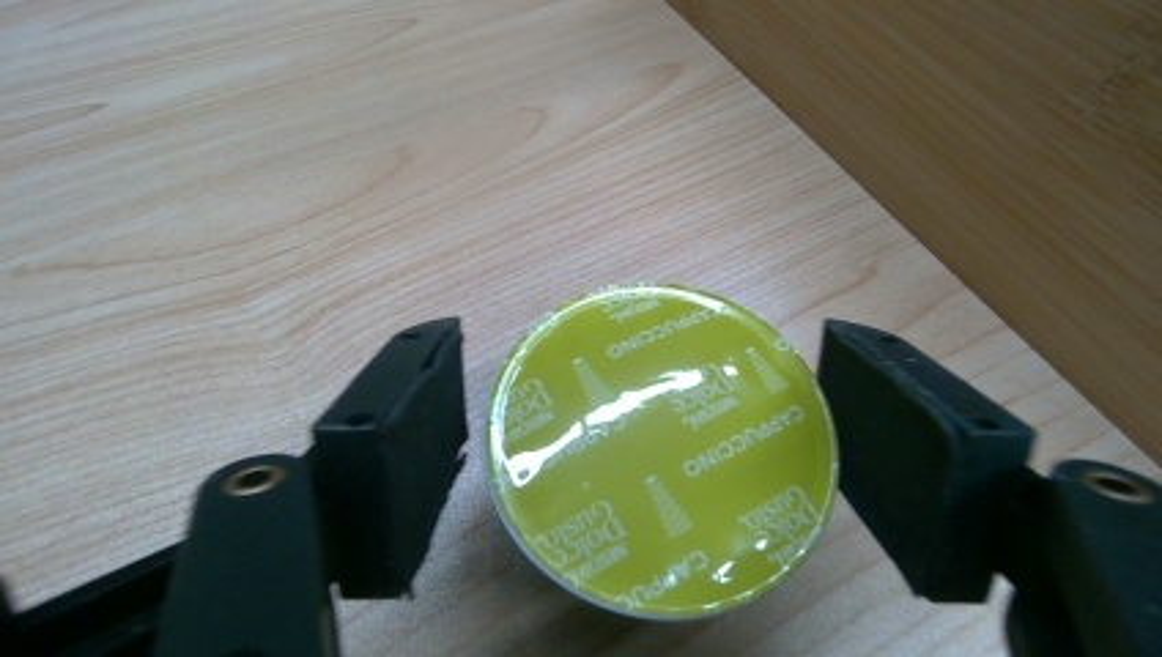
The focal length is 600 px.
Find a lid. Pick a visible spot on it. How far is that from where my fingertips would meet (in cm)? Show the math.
Where the fingertips would meet: pixel (631, 368), depth ≈ 11.4 cm
Lid: pixel (664, 458), depth ≈ 7.5 cm
Forward = object depth − fingertip depth = 7.5 − 11.4 = -3.9 cm
Right of the fingertips ≈ 0.1 cm
Down from the fingertips ≈ 0.9 cm
Straight-line distance = √(forward² + right² + down²) = √((-3.9)² + 0.1² + 0.9²) = 4.0 cm
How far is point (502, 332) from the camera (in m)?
0.141
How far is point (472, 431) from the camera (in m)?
0.115
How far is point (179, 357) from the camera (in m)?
0.134
